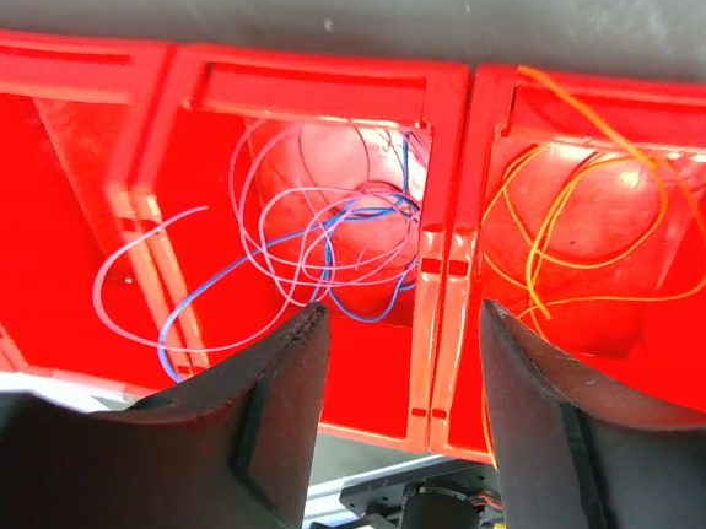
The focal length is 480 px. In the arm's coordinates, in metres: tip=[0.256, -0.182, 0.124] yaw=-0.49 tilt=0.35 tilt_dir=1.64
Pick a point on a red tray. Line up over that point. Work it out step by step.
Red tray: pixel (700, 351)
Spot straight below the gripper: (418, 259)
Error right in the picture: about 0.121 m
Error up in the picture: about -0.055 m
Picture right, in the arm's axes = (cos(yaw), sin(yaw)) = (cos(-0.49), sin(-0.49)) = (0.882, -0.471)
Picture up, in the arm's axes = (-sin(yaw), cos(yaw)) = (0.471, 0.882)
Move = error right * picture right + error up * picture up = 0.121 * (0.882, -0.471) + (-0.055) * (0.471, 0.882) = (0.081, -0.106) m
Goal = tip + move = (0.256, -0.182) + (0.081, -0.106) = (0.337, -0.288) m
Length of the move = sqrt(0.081^2 + (-0.106)^2) = 0.133 m
Already lined up (within 0.02 m)? 0.133 >= 0.02, so no
